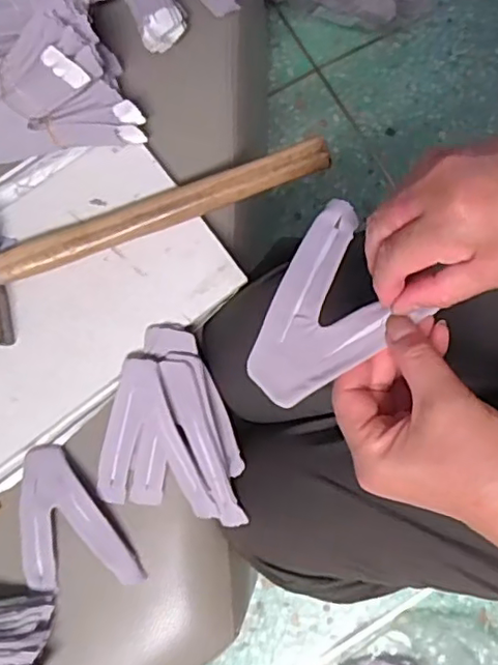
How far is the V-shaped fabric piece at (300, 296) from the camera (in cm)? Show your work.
Edges: (356, 213), (265, 395)
True size ≈ 10.8 cm
Size in pixels = √((356 - 265)² + (395 - 213)²) = 203 px
Focal length ≈ 620 px
Distance from the camera = focal length · true size / size in pixels = 620 · 10.8 / 203 = 33.0 cm
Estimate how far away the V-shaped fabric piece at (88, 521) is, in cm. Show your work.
Edges: (54, 443), (54, 590)
True size ≈ 11.1 cm
Size in pixels = 590 - 443 = 147 px
Distance from the camera = focal length · true size / size in pixels = 620 · 11.1 / 147 = 46.8 cm
